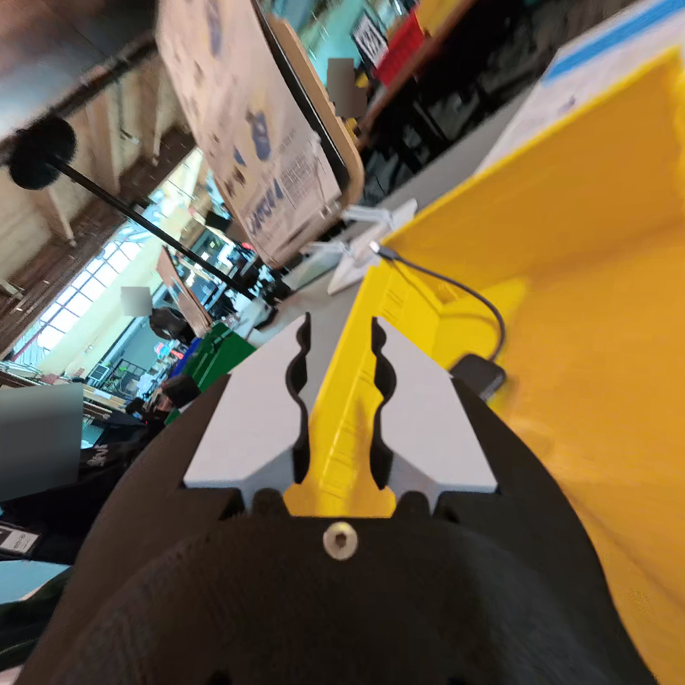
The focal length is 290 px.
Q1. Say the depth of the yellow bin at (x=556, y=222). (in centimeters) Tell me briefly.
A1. About 21.7 centimeters.

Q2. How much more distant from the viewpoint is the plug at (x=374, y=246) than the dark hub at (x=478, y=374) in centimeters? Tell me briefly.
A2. Estimated 7.1 centimeters.

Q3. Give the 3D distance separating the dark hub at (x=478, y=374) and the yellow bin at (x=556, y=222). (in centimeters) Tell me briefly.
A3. Roughly 12.8 centimeters.

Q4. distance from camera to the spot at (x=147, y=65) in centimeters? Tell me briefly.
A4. Close to 444.4 centimeters.

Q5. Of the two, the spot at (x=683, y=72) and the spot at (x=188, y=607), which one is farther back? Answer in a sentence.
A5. The spot at (x=683, y=72) is the farther one.

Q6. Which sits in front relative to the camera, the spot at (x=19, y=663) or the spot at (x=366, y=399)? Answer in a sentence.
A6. The spot at (x=366, y=399) is closer.

